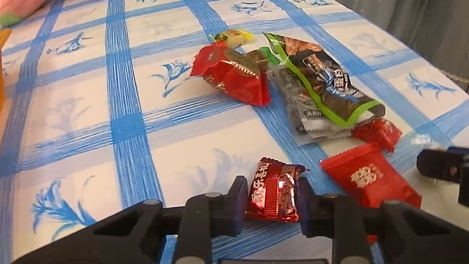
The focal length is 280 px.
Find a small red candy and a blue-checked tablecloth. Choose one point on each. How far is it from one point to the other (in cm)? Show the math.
Small red candy: pixel (378, 132), depth ≈ 19.8 cm
Blue-checked tablecloth: pixel (129, 110), depth ≈ 21.3 cm
Gap across the image ≈ 19.8 cm
Depth gap = 21.3 - 19.8 = 1.5 cm
Straight-line distance = √(gap across the image² + depth gap²) = √(19.8² + 1.5²) = 19.9 cm
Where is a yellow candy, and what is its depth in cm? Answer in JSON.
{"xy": [235, 36], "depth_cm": 29.6}
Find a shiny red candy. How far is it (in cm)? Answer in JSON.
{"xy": [275, 191], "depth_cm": 14.6}
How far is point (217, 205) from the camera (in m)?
0.10
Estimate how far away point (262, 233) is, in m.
0.15
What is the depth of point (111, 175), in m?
0.17
